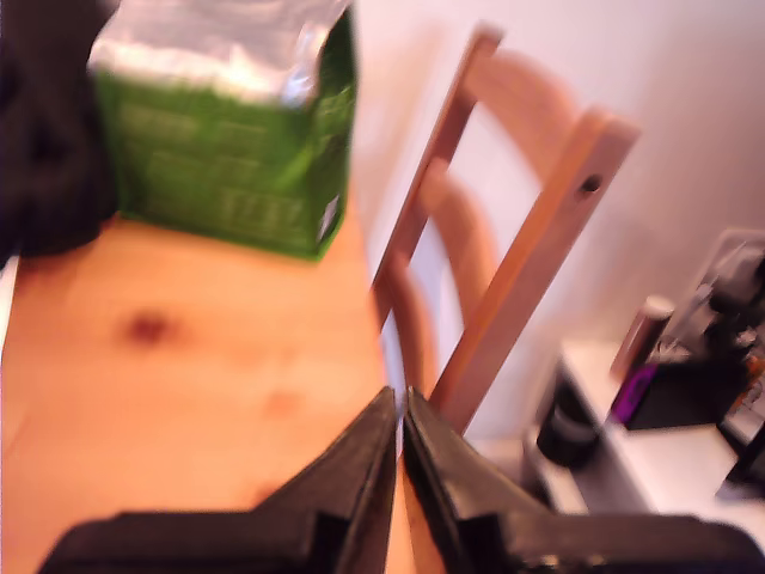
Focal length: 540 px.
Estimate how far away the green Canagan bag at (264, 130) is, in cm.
41.6
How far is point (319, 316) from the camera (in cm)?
40.3
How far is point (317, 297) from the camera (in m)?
0.42
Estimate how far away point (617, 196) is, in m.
0.84
